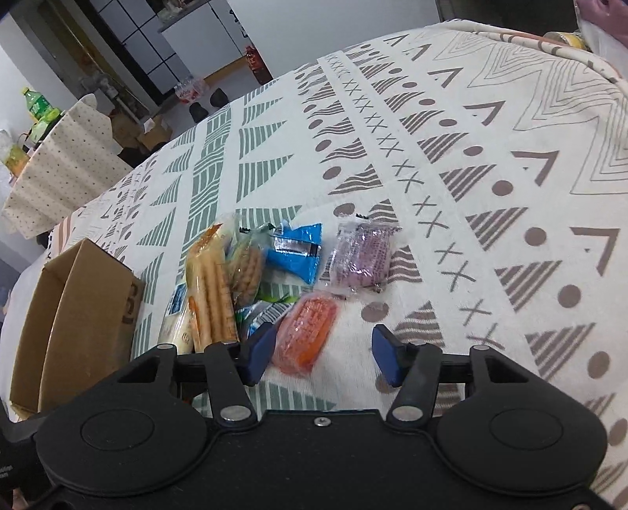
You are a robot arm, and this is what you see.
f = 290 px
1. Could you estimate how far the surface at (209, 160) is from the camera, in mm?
That's 386 millimetres.
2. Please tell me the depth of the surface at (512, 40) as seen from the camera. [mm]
Around 239 millimetres.
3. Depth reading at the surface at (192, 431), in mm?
Depth: 47 millimetres.
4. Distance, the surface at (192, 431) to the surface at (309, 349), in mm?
About 132 millimetres, straight-line.
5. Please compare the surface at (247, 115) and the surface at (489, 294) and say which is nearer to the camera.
The surface at (489, 294) is nearer the lens.
